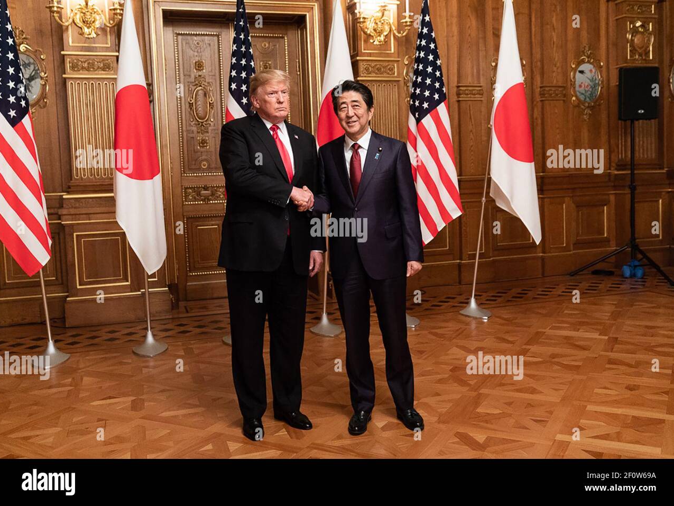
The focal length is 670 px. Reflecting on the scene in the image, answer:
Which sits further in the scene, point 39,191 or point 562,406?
point 39,191

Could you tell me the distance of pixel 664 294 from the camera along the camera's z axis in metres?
6.51

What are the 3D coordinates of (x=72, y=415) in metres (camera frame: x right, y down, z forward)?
(-1.46, 0.89, 3.71)

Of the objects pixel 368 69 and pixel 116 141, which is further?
pixel 368 69

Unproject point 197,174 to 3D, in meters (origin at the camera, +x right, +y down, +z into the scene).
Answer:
(-1.42, -0.80, 6.86)

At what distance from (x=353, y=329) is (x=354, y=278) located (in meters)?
0.26

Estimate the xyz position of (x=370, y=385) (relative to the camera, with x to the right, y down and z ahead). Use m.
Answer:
(0.17, 0.68, 3.43)

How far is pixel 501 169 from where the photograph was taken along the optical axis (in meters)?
5.80

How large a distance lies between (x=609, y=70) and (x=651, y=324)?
12.4 feet

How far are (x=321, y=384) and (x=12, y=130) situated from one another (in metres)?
2.74

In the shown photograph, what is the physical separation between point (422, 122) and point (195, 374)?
278 centimetres

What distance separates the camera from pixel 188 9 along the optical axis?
642 centimetres

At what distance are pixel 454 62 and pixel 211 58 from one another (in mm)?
2559

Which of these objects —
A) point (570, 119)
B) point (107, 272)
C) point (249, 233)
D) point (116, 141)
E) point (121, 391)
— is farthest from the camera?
point (570, 119)

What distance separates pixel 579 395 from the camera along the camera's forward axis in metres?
3.78

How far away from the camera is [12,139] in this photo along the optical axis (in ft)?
15.2

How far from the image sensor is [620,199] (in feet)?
26.3

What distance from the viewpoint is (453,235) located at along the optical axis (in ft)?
24.1

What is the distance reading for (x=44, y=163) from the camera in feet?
19.8

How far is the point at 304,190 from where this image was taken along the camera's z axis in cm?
319

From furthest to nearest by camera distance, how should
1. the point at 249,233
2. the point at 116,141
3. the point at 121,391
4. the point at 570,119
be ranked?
1. the point at 570,119
2. the point at 116,141
3. the point at 121,391
4. the point at 249,233

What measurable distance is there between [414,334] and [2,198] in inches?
125
